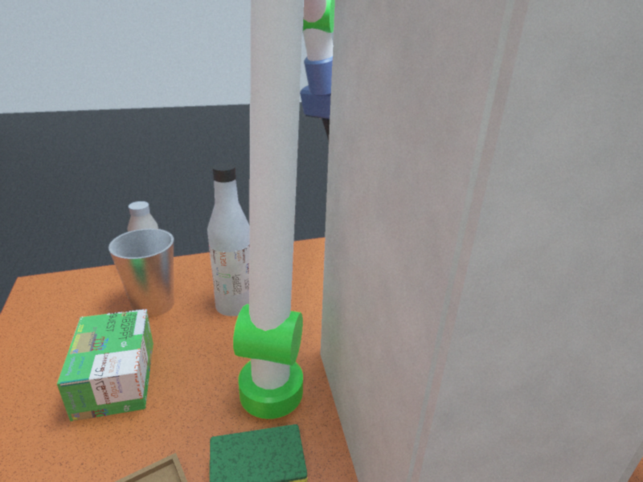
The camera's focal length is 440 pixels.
Depth check: is the spot at (295,44) in front of the bottle at (228,244) from the camera's point of view? (yes/no) Answer: Yes.
Depth check: is the cup at (146,271) in front of the box at (107,365) from the camera's point of view? (yes/no) Answer: No.
Depth check: is the spot at (550,47) in front of the spot at (268,108) from the camera's point of view? (yes/no) Answer: Yes.
Depth check: is the spot at (158,301) in front of the spot at (346,1) from the camera's point of view? (yes/no) Answer: No.
Depth check: is the spot at (239,367) in front of the spot at (376,81) from the camera's point of view? (yes/no) Answer: No.
Please determine how far apart the cup at (146,271) and the bottle at (228,244) are. Tell me briefly. Answer: The distance separating the cup at (146,271) and the bottle at (228,244) is roughly 12.3 centimeters.
